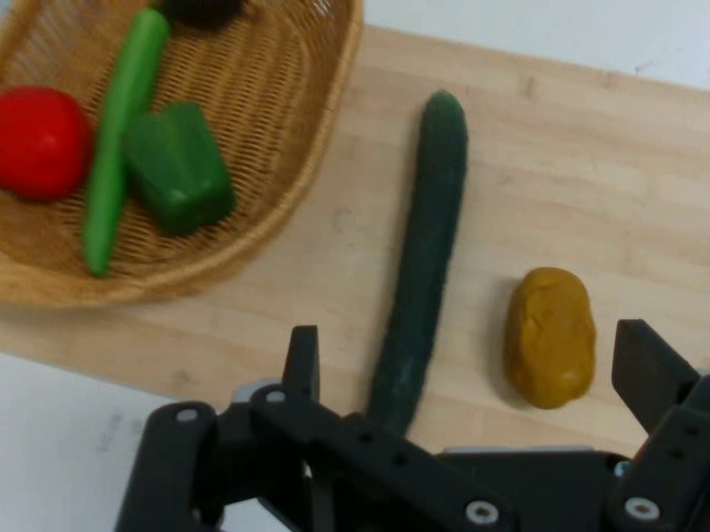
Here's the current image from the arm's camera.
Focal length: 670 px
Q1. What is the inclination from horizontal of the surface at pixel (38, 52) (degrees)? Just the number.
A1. 68

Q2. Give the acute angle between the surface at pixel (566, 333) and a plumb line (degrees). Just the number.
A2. 89

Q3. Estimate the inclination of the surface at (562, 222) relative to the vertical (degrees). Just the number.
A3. 89

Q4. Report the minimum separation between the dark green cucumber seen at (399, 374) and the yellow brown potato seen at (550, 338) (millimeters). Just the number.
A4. 44

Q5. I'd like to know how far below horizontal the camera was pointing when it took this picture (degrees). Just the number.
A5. 64

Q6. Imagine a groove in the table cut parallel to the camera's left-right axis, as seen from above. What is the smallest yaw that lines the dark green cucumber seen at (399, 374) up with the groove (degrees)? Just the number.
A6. 79

